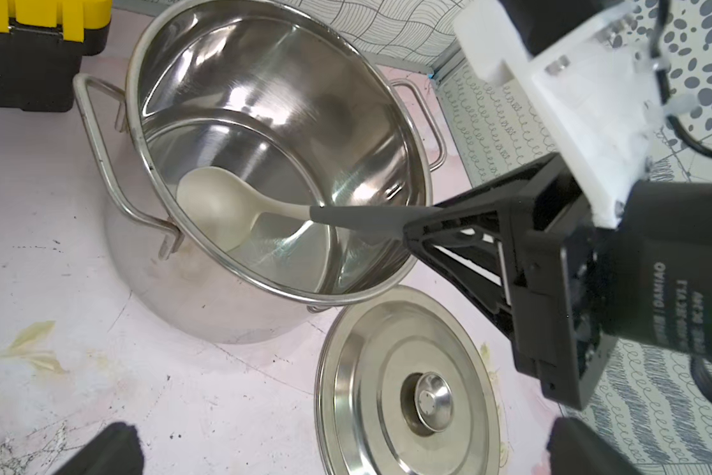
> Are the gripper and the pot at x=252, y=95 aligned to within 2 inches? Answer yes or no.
No.
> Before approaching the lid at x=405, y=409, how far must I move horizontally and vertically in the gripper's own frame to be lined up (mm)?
right by 68 / down by 315
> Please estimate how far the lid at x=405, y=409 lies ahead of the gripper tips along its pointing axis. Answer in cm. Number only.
26.1
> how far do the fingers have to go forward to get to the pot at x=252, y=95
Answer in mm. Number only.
419
